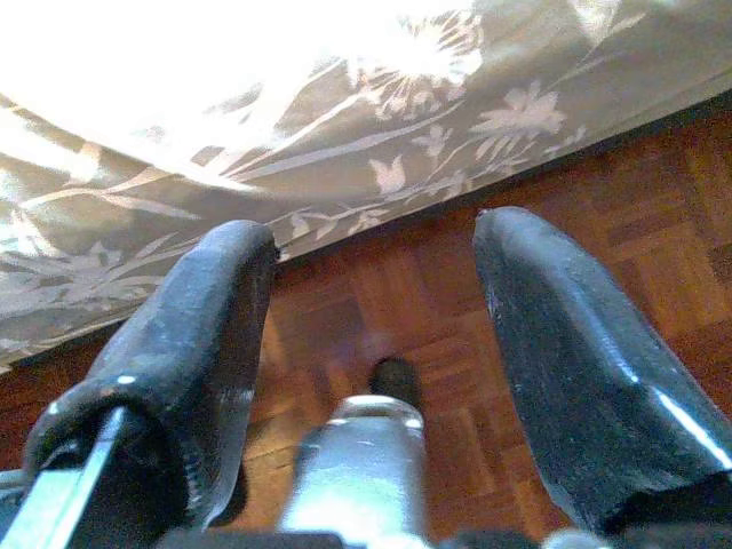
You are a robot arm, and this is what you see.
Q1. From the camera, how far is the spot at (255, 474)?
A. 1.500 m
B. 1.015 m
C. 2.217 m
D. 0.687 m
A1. D

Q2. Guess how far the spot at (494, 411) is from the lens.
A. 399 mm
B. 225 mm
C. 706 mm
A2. C

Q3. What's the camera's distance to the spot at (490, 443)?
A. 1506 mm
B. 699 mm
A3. B

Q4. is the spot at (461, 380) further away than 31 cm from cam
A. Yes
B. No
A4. A

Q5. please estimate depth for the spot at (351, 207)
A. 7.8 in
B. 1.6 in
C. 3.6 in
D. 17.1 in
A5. D

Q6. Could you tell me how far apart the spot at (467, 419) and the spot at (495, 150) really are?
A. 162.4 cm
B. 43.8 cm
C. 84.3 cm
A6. B

